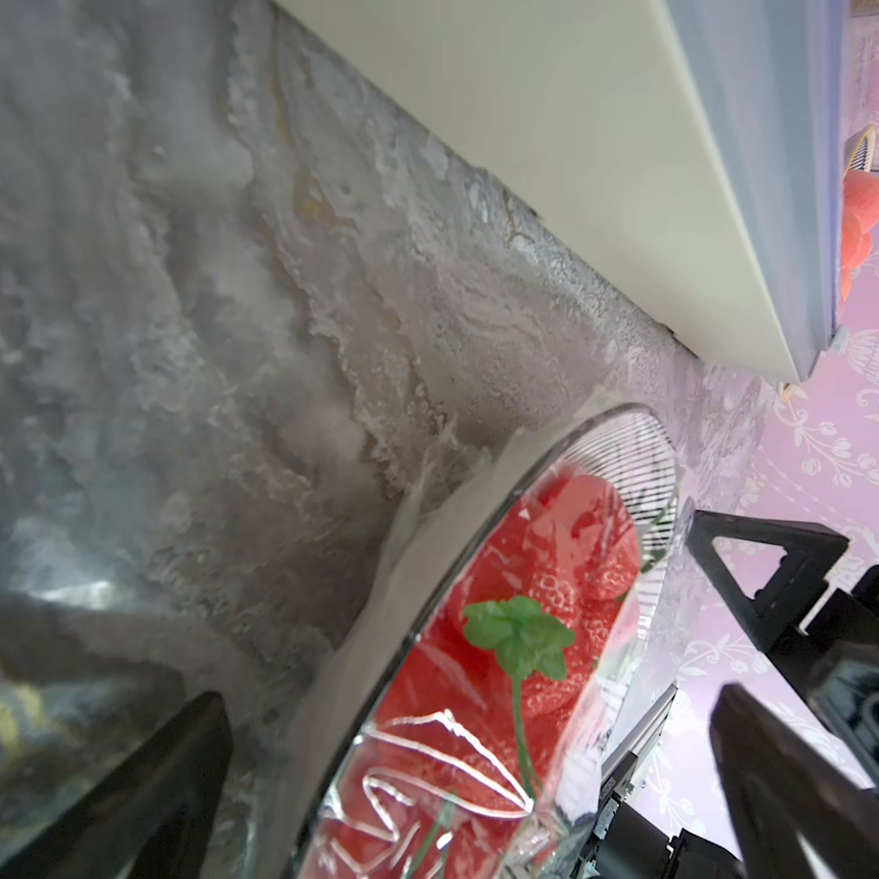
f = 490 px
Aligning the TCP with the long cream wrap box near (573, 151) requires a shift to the right.
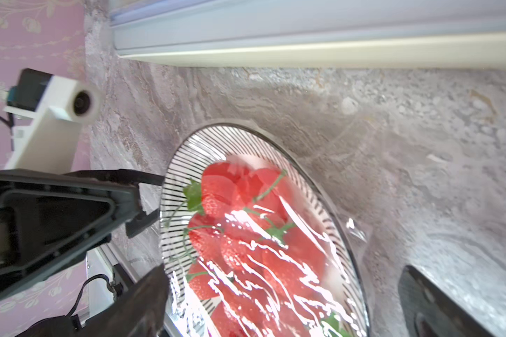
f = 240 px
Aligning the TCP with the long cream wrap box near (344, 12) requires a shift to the right.
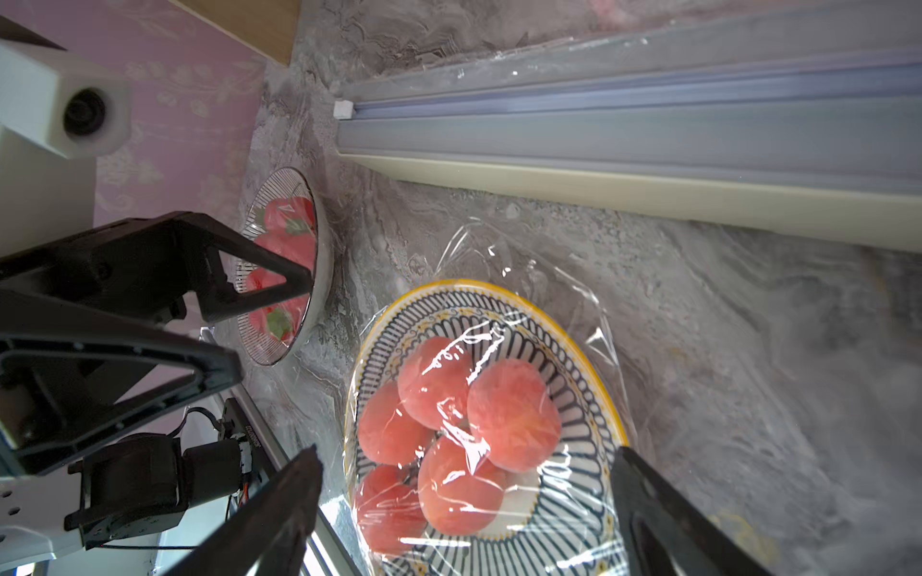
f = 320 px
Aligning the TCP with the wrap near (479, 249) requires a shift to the right.
